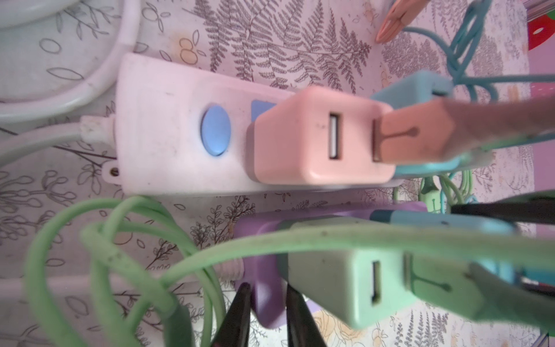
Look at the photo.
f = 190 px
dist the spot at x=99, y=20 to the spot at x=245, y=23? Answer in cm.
About 7.7 cm
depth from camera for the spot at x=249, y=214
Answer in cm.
About 11.8 cm
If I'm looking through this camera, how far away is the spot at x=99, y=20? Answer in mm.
About 91 mm
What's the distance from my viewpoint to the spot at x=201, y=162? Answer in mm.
About 80 mm
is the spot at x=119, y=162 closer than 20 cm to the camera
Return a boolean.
True
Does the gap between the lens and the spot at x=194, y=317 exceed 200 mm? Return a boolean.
False
